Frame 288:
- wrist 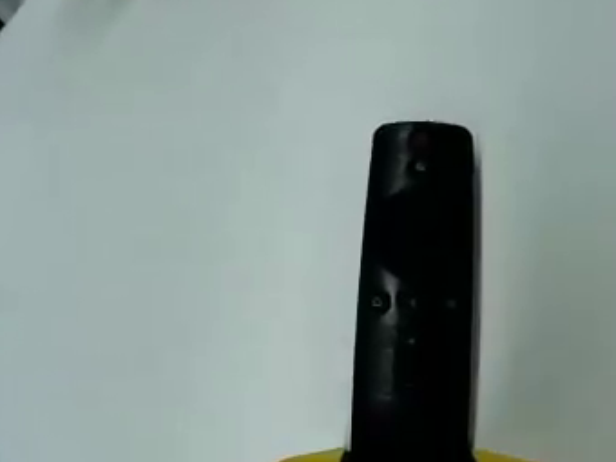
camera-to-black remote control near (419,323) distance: 4.2 inches.
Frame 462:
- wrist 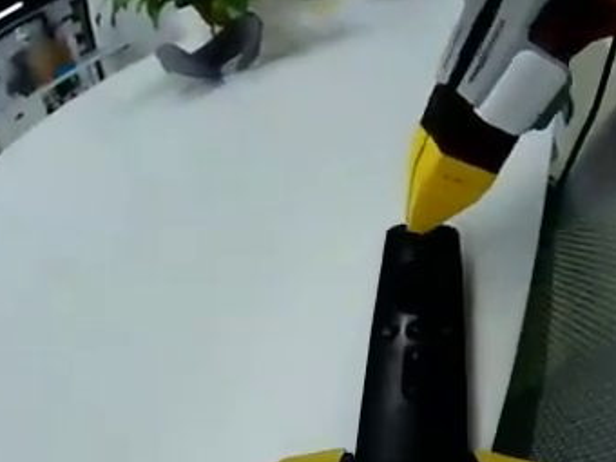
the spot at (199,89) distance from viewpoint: 20.6 inches.
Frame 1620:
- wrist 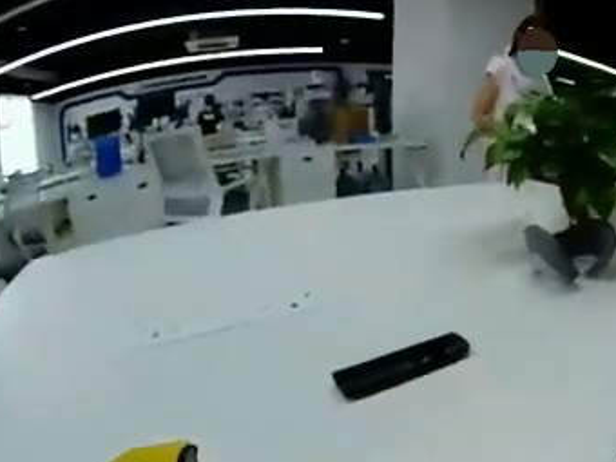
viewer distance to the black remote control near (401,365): 14.1 inches.
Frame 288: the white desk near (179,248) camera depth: 6.5 inches.
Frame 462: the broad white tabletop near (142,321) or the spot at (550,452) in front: The spot at (550,452).
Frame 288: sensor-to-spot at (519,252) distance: 4.7 inches.
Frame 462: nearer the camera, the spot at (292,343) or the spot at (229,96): The spot at (292,343).
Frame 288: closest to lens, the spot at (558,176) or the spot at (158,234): The spot at (558,176).
